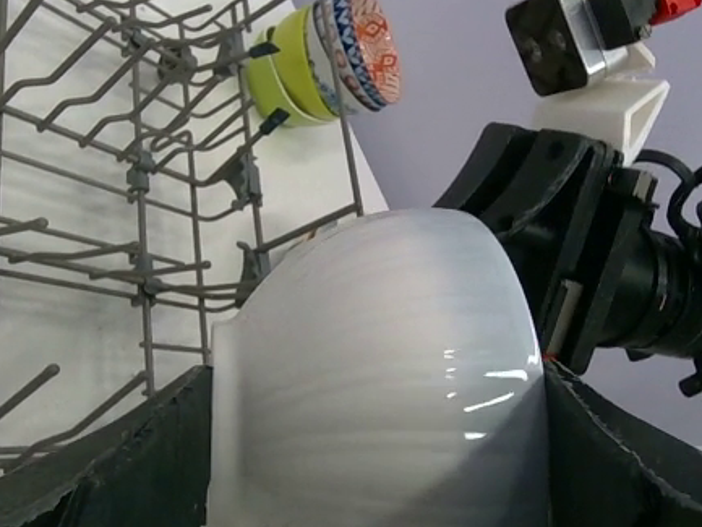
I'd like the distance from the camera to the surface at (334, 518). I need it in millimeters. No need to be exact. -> 120
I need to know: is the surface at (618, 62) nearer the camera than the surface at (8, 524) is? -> no
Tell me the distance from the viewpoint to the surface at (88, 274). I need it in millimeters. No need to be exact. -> 375
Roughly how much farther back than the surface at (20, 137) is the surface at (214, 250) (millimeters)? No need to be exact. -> 114
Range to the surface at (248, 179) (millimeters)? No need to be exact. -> 448
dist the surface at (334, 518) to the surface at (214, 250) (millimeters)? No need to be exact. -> 394
